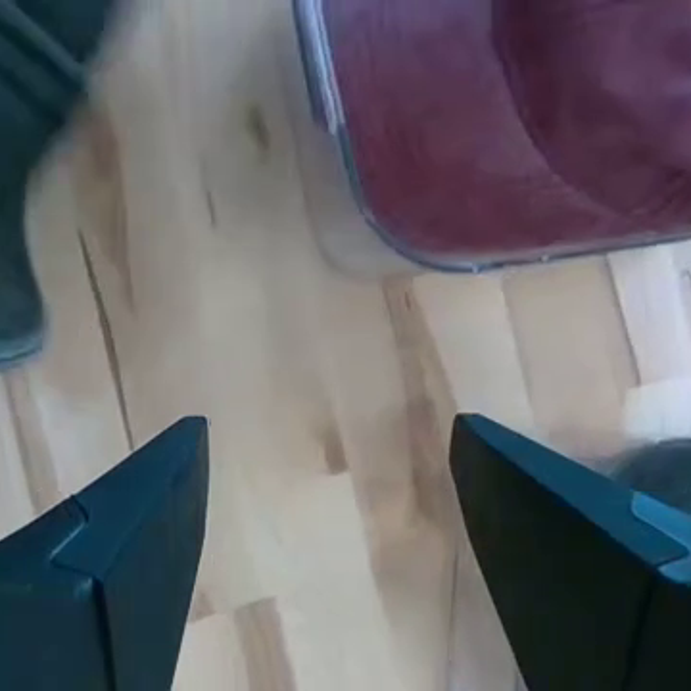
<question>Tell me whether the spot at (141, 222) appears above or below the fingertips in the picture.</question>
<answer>above</answer>
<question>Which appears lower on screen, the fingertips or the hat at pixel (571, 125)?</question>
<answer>the fingertips</answer>
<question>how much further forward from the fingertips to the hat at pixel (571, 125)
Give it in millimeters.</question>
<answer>approximately 133mm</answer>
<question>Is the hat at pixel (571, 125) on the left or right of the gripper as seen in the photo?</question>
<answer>right</answer>
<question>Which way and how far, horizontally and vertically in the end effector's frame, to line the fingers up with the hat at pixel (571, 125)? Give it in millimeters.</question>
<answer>89mm to the right; 51mm up</answer>
